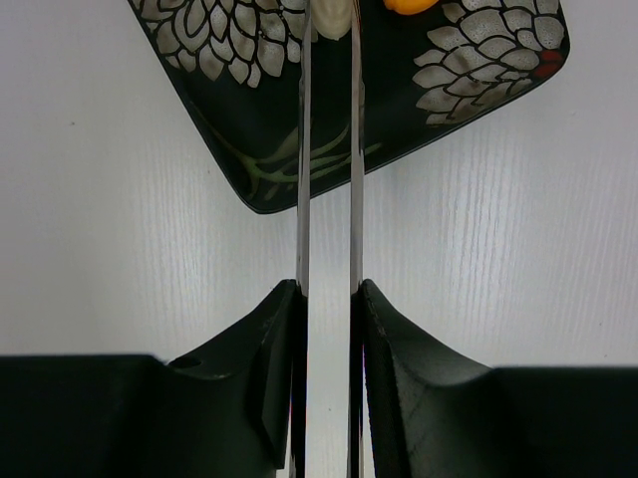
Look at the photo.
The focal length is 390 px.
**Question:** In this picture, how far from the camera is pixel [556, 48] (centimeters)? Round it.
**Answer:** 19

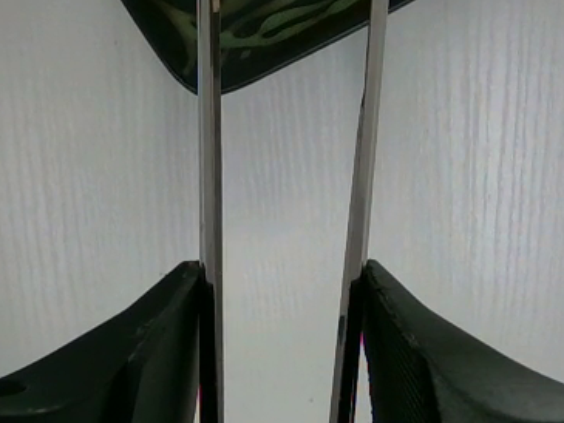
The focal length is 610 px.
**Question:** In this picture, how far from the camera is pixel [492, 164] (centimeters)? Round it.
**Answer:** 26

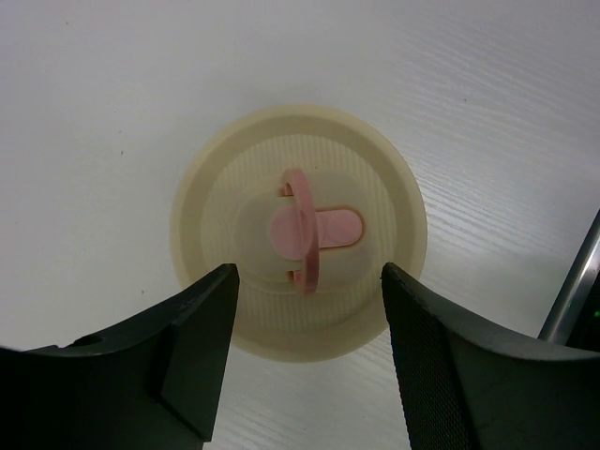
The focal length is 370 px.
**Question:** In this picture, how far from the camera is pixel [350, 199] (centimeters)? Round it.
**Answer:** 16

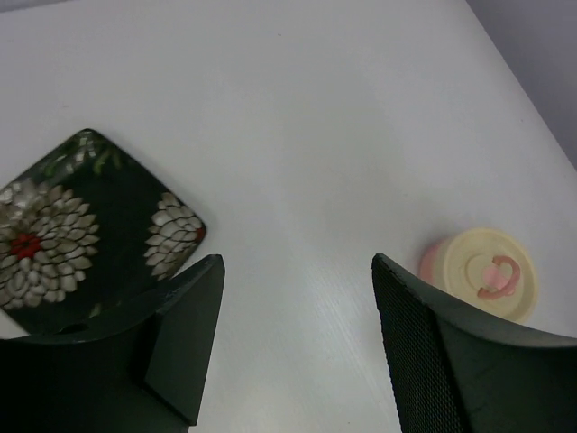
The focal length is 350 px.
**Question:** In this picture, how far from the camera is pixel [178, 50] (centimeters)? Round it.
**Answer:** 47

